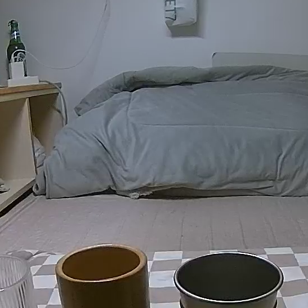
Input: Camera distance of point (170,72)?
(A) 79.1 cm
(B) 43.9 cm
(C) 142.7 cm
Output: C
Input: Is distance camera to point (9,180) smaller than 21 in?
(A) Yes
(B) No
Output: B
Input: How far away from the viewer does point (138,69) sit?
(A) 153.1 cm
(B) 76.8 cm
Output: A
